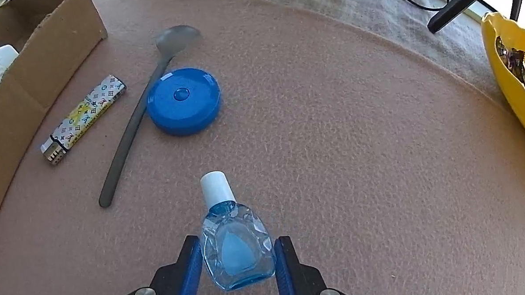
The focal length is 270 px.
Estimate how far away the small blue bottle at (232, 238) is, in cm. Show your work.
Physical span ≈ 5.5 cm
Opposite edges: (208, 173), (250, 284)
Span in the image = √((250 − 208)² + (284 − 173)²) = 119 px
Depth = focal length × physical span / span in the image = 270 × 5.5 / 119 = 12.5 cm
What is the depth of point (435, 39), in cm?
20.7
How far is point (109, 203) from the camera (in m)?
0.159
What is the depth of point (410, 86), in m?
0.184
